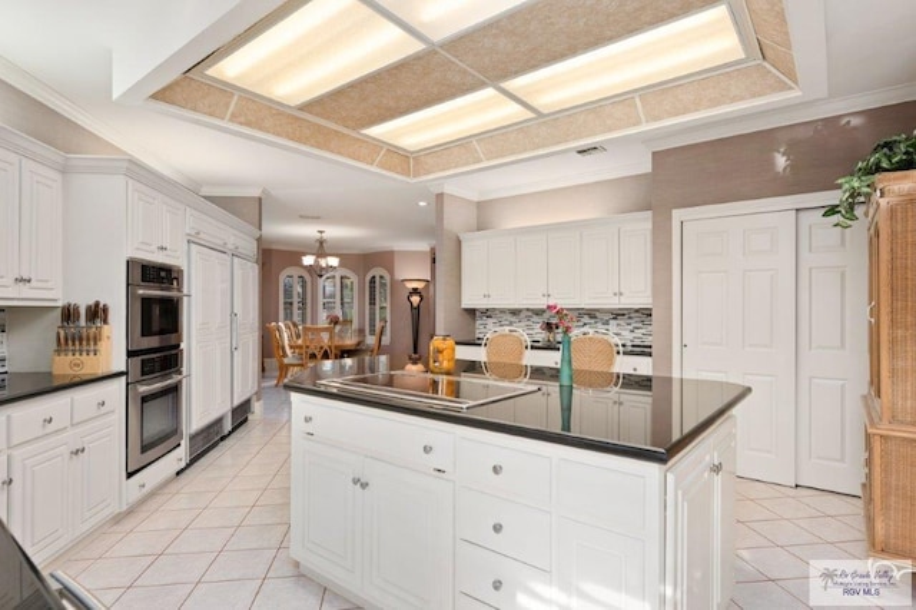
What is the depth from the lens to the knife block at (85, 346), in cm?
284.6
